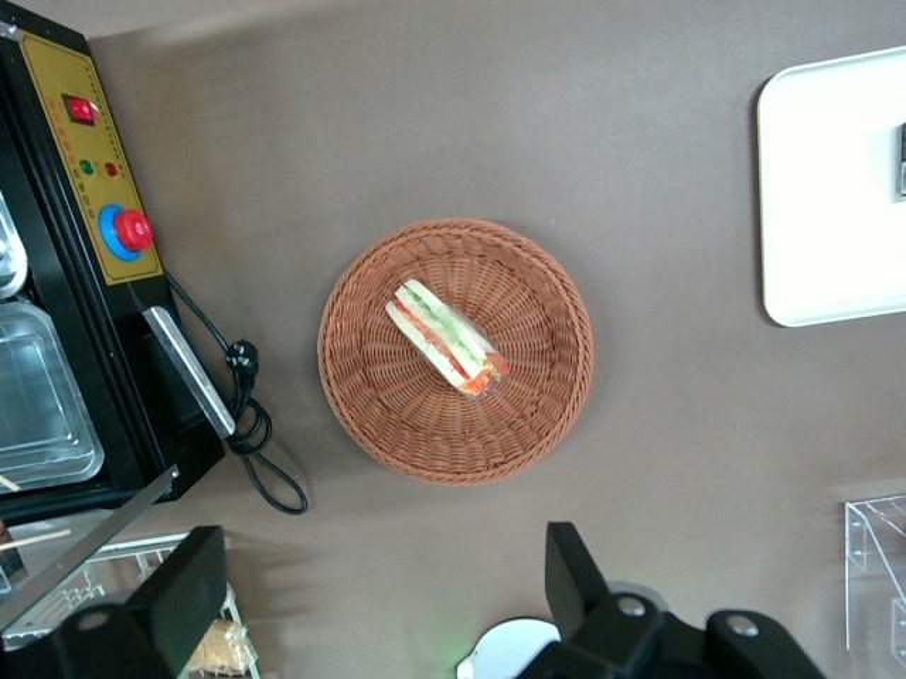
Q: how wide would u say the basket is
Use inches. Leave out the unit.
A: 11.5
Q: Let me know the depth of the basket. Use inches. Leave out the unit.
A: 22.3
